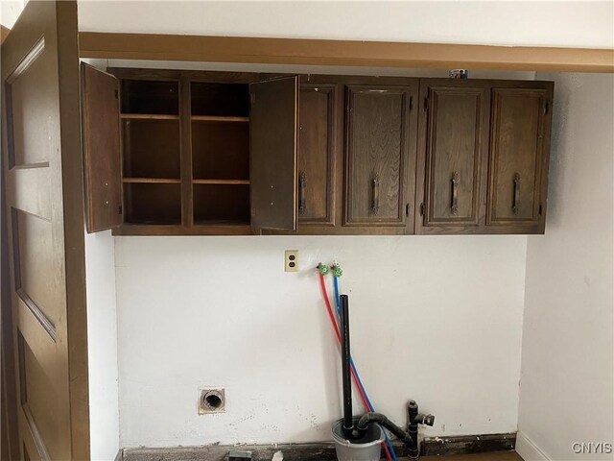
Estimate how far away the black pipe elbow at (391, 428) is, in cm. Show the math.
Endpoints: (355, 423), (415, 443)
Physical span ≈ 32.6 cm
Span in pixels = sqrt((415 - 355)^2 + (443 - 423)^2) = 63 px
Focal length ≈ 440 px
Distance = focal length * physical span / span in pixels = 440 * 32.6 / 63 = 227.7 cm
